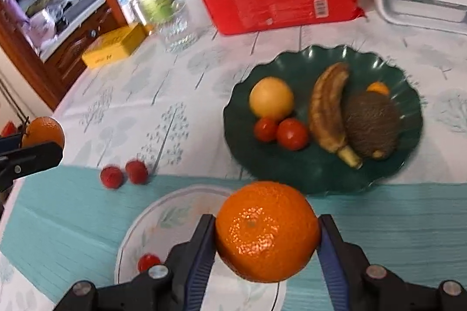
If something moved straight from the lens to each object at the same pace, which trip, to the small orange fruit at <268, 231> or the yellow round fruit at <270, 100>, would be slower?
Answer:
the yellow round fruit
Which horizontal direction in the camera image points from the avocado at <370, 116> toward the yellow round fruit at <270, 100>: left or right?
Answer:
left
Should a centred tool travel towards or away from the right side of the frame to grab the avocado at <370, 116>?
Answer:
towards
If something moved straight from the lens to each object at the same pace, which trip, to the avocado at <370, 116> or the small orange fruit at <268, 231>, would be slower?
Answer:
the avocado
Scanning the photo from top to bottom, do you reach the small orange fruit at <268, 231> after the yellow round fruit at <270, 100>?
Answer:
yes
